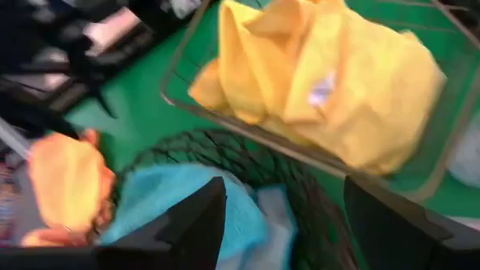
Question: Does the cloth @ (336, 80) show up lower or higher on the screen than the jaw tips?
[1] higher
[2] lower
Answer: 1

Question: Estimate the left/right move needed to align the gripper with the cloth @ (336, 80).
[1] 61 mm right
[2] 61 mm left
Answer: 1

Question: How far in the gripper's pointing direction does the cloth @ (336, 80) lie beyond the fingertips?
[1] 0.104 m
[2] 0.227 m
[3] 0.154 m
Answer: 3

